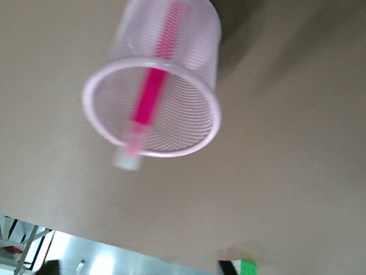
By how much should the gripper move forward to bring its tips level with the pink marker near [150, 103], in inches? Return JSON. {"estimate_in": 1.9}
